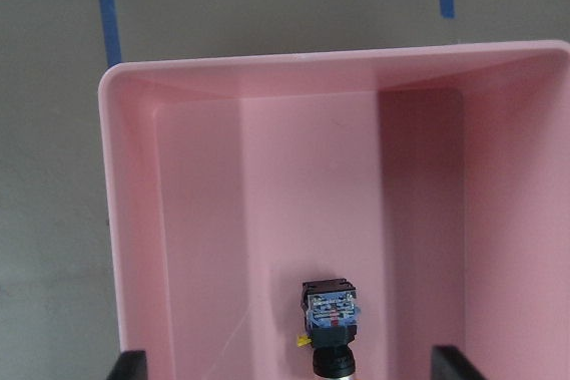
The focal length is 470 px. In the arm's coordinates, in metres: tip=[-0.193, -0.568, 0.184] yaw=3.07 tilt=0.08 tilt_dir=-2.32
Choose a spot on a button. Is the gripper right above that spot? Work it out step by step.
Button: at (332, 334)
Spot straight below the gripper: (258, 263)
Offset right in the image ≈ 0.046 m
Offset up in the image ≈ -0.043 m
Image right, in the arm's axes = (cos(yaw), sin(yaw)) = (cos(3.07), sin(3.07)) = (-0.997, 0.072)
Image up, in the arm's axes = (-sin(yaw), cos(yaw)) = (-0.072, -0.997)
Move = offset right × image right + offset up × image up = 0.046 × (-0.997, 0.072) + (-0.043) × (-0.072, -0.997) = (-0.043, 0.046) m
Goal = tip + move = (-0.193, -0.568) + (-0.043, 0.046) = (-0.236, -0.522) m
Distance to move = √((-0.043)² + 0.046²) = 0.063 m
Lined up (within 0.02 m)? 0.063 ≥ 0.02, so no
